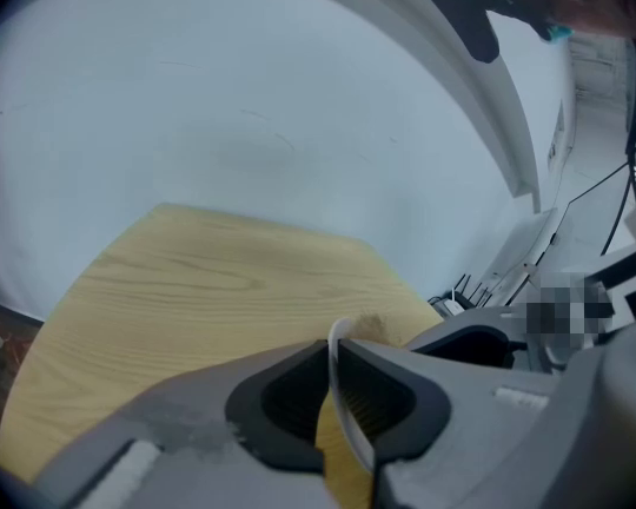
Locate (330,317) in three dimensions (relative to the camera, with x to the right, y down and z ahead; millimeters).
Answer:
(16, 84, 229)

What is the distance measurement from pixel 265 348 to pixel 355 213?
420 mm

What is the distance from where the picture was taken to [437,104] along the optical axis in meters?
0.373

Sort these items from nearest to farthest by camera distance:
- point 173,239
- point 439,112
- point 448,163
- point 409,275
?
point 173,239 < point 439,112 < point 448,163 < point 409,275

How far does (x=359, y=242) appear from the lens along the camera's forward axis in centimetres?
51.7

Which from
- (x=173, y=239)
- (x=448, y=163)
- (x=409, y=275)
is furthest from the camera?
(x=409, y=275)

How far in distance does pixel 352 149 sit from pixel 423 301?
1.290 feet

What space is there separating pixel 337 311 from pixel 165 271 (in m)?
0.237

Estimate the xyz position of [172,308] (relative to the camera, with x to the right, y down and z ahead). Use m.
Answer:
(-0.156, 0.059, 0.158)

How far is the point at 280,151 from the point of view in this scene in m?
0.350

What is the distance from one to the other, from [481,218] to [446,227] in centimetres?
35.6

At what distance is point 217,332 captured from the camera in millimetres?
160

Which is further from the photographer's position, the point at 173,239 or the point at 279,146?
the point at 279,146

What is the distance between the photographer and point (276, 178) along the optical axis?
1.242 ft

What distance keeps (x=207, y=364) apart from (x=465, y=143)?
0.901 m

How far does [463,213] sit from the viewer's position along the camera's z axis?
67.4 cm

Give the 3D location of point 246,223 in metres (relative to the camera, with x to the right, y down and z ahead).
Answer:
(-0.156, -0.068, 0.372)

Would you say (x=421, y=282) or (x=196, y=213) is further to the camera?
(x=421, y=282)

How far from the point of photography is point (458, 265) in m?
0.900

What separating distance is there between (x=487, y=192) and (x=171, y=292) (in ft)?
3.969

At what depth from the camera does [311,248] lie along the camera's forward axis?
14.74 inches

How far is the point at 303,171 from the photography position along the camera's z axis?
0.389m

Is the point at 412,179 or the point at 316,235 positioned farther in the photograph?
the point at 412,179
